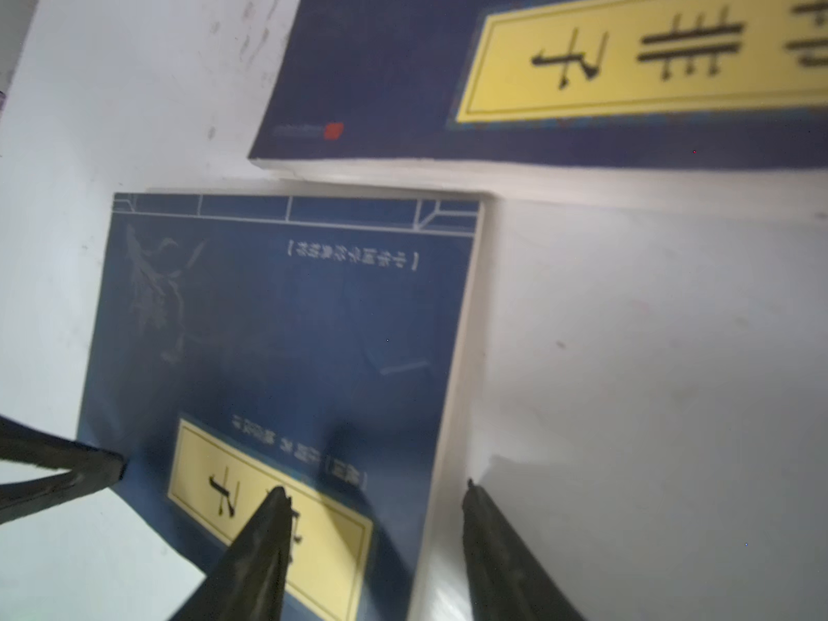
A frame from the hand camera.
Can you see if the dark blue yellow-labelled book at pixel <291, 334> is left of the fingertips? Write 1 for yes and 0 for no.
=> 1
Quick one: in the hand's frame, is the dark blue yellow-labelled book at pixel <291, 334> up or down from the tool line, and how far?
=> Up by 2.7cm.
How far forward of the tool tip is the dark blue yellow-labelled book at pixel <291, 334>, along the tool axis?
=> About 4.1cm.
